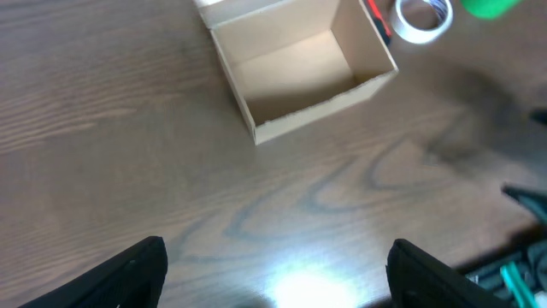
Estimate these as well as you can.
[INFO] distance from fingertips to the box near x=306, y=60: 0.391 m
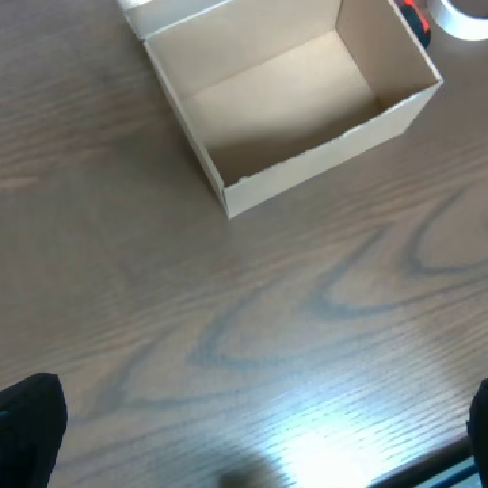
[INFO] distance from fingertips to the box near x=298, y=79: 0.400 m
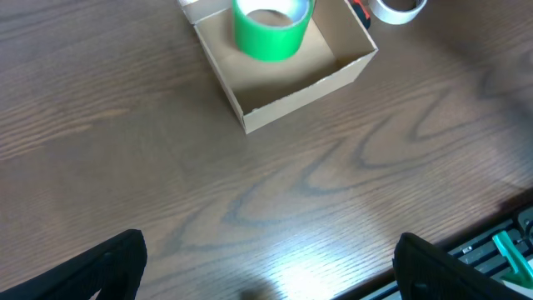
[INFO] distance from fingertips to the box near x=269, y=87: 0.358 m
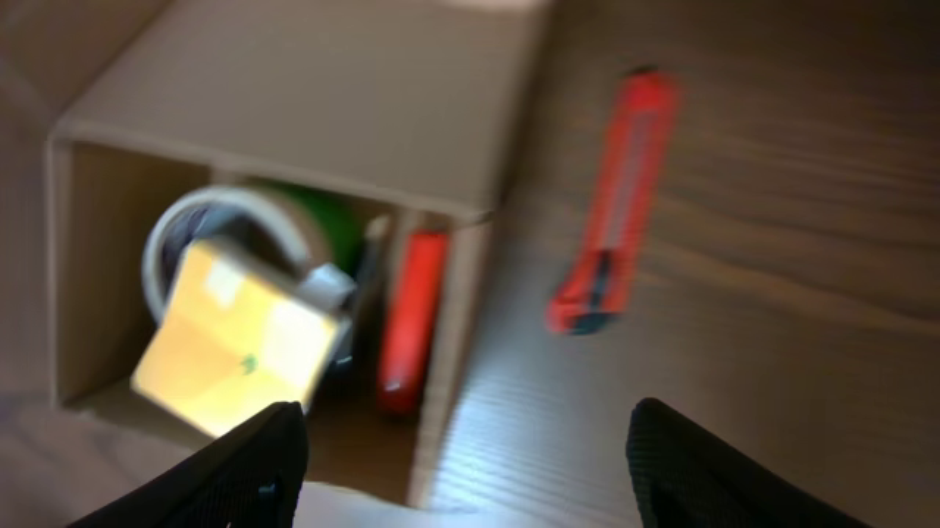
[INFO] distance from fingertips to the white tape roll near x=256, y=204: 0.170 m
